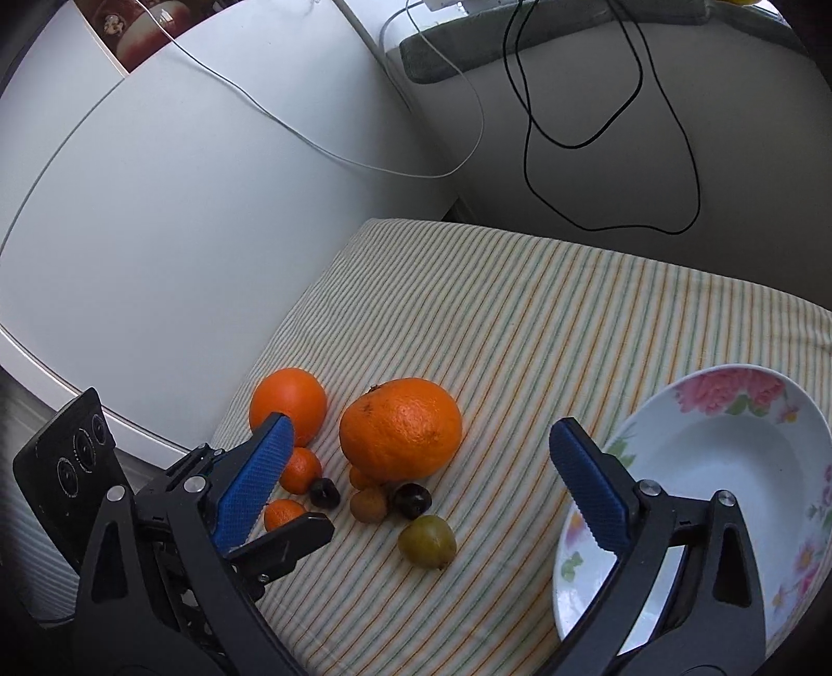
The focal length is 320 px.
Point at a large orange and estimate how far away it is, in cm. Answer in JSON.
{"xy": [403, 430], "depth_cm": 16.8}
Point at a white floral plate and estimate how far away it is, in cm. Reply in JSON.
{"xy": [683, 430], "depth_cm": 11.4}
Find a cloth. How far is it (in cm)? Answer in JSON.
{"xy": [535, 332], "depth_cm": 21.1}
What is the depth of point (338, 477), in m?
0.222
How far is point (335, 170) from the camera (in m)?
0.389
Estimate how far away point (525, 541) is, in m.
0.140
